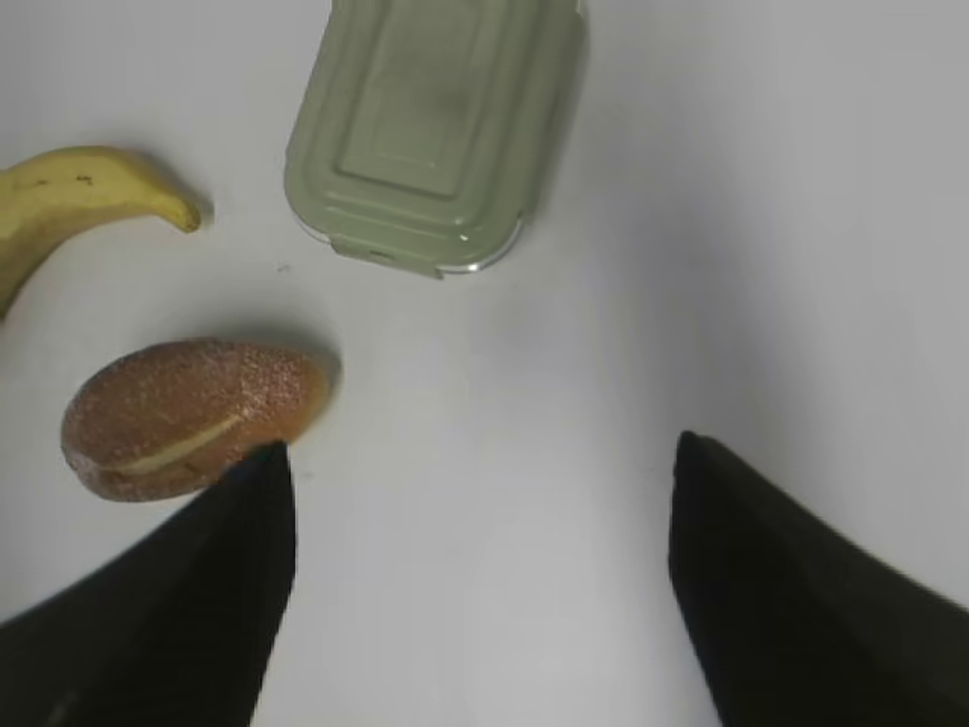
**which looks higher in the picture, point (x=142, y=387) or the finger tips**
Point (x=142, y=387)

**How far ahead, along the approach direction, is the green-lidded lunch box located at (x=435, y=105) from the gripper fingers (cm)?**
21.0 centimeters

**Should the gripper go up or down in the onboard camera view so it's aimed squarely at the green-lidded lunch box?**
Up

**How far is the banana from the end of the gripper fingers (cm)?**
31.0 centimeters

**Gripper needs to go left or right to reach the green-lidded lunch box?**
Left

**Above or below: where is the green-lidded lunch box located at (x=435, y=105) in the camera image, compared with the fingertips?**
Above

